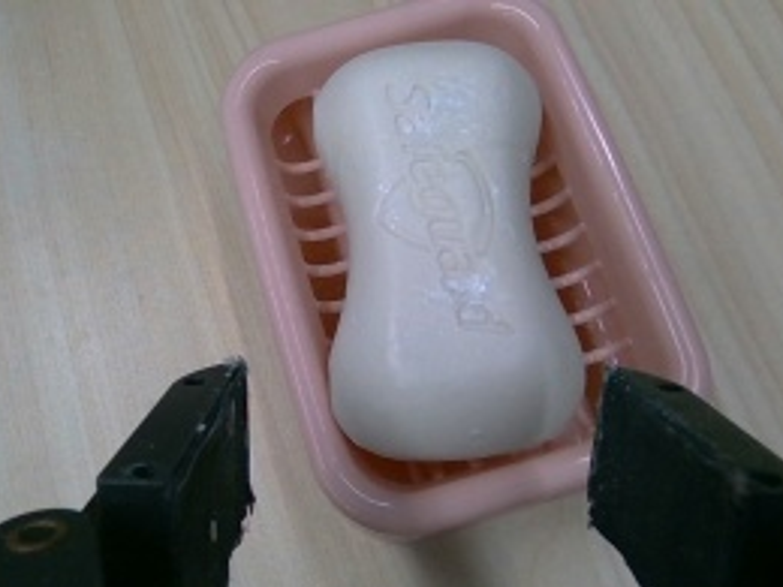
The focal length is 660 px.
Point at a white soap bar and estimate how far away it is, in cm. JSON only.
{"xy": [459, 365], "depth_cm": 12.3}
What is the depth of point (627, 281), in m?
0.147
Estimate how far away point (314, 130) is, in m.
0.150
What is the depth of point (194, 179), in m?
0.190
